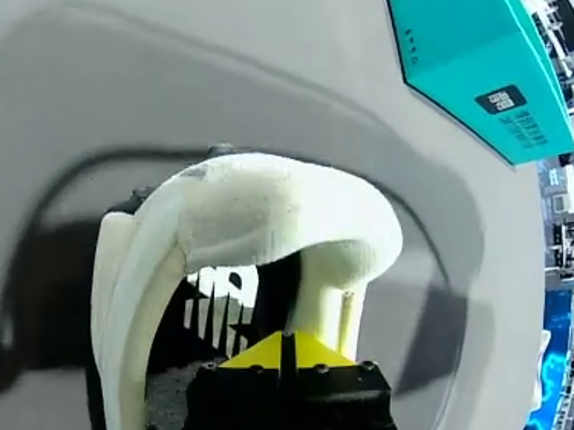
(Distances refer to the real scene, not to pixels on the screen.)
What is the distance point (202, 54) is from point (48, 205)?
12.8 cm

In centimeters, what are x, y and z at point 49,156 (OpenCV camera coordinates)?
(-11.6, -2.9, 12.7)

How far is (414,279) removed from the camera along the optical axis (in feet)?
0.864

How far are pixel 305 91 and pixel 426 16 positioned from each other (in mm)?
190

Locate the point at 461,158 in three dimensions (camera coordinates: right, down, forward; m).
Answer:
(0.214, -0.070, 0.354)

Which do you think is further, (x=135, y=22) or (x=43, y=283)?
(x=135, y=22)

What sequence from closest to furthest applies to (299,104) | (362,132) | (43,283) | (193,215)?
(193,215), (43,283), (299,104), (362,132)

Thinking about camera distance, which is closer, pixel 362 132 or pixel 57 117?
pixel 57 117

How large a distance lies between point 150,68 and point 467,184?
35.8 cm

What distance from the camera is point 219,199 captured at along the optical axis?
0.244 feet

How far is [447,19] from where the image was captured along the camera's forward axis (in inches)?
10.00

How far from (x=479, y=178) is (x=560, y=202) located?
5673 millimetres

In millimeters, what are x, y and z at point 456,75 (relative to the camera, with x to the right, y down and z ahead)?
(172, -142, 276)

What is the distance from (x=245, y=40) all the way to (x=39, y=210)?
0.553 feet

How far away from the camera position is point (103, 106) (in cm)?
14.5

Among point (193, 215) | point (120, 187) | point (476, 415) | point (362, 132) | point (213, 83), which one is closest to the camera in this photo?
point (193, 215)

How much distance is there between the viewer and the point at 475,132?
394 millimetres

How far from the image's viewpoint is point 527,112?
1.022ft

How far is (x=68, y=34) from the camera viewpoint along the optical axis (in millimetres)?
134

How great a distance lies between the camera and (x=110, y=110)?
0.483 feet

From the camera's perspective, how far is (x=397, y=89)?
29.3 centimetres

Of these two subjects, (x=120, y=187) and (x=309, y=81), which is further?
(x=309, y=81)

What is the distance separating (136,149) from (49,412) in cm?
14.5
